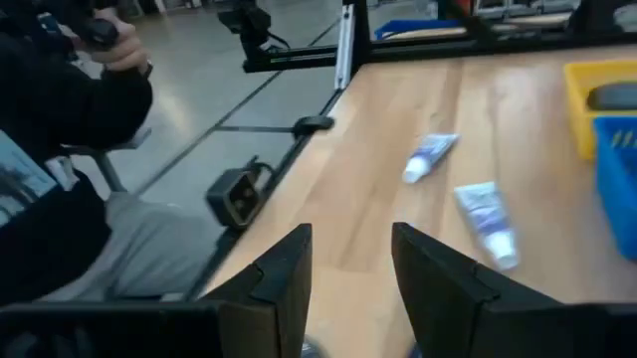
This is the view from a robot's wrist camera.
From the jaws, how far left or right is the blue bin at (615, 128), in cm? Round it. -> 23 cm to the right
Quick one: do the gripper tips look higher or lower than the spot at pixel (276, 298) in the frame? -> higher
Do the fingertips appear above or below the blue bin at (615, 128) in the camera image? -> below
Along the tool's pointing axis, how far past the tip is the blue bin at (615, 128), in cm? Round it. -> ~16 cm
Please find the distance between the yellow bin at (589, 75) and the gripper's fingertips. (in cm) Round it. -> ~37 cm
